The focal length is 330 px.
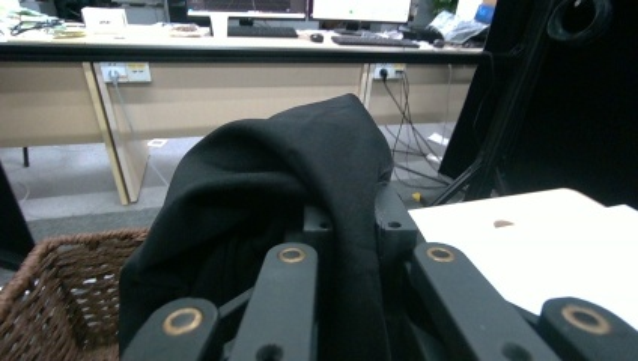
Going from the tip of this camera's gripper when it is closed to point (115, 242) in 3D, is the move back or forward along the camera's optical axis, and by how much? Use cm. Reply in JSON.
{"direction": "forward", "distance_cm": 16.0}

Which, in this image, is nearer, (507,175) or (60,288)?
(60,288)

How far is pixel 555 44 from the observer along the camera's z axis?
1.18m

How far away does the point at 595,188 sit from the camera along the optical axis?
1.14 meters

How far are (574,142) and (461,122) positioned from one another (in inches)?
16.36

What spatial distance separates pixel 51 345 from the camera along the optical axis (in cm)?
25.3

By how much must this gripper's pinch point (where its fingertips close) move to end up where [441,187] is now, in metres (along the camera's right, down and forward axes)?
(0.699, 0.030, 1.761)

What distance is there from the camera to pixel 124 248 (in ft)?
0.91

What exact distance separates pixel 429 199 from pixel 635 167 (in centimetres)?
85.5

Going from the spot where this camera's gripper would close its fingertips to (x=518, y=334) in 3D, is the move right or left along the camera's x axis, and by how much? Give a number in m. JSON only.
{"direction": "right", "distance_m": 0.021}

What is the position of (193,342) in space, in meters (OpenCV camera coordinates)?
(-0.020, 0.026, 0.051)

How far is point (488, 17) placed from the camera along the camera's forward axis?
6.327ft

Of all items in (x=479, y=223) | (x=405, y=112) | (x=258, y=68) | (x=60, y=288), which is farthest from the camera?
(x=405, y=112)

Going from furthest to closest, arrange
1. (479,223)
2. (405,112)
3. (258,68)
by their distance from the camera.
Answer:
(405,112) → (258,68) → (479,223)

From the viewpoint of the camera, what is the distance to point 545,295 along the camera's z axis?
40.5 cm

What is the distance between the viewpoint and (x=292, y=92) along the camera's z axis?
154.3 centimetres

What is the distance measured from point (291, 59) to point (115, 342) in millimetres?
878

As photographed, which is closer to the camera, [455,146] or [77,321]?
[77,321]

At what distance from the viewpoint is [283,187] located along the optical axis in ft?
0.32

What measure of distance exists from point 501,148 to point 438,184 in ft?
1.73

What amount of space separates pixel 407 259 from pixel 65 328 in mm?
319

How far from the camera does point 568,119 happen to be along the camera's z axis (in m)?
1.19

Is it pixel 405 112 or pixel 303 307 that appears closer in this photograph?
pixel 303 307

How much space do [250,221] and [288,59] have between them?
3.176 feet

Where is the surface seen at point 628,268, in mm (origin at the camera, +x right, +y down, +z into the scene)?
(437, 124, 458)

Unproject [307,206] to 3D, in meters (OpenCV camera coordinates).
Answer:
(-0.003, 0.007, 0.093)

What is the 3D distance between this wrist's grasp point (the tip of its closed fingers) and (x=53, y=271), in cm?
27.5
